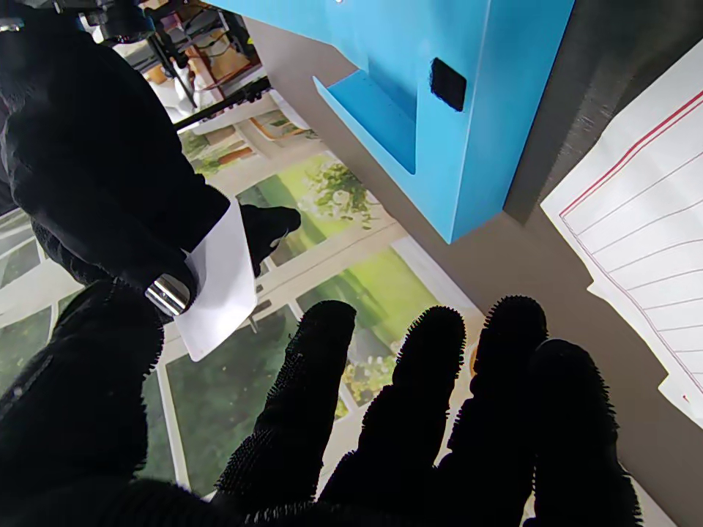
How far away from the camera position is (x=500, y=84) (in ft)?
0.686

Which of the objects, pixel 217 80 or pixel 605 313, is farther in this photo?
pixel 217 80

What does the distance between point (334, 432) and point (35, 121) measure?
41.5 centimetres

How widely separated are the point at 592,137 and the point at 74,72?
24.8 centimetres

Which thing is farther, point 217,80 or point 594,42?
point 217,80

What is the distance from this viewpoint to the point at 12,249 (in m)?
0.737

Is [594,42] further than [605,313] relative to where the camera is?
No

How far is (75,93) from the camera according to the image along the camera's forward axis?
0.157 metres

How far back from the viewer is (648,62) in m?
0.176

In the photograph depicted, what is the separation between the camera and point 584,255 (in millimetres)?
271

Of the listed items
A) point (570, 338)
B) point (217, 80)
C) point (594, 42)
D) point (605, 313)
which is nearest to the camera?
point (594, 42)

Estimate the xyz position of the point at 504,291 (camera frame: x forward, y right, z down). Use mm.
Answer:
(418, 158, 30)

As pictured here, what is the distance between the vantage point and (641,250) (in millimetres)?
224

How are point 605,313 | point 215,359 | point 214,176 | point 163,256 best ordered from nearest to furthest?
point 163,256 → point 605,313 → point 215,359 → point 214,176

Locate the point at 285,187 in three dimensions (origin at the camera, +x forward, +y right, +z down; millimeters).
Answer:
(735, -121, -137)

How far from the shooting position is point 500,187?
0.993 ft

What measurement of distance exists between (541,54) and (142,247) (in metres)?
0.210

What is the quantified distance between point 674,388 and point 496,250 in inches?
6.77

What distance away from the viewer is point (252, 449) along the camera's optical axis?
0.097 m

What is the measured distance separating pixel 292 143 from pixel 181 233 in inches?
25.51

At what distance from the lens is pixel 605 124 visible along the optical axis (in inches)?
8.27

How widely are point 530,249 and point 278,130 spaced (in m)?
0.658

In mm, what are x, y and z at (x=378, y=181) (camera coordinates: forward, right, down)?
(622, 41, -124)
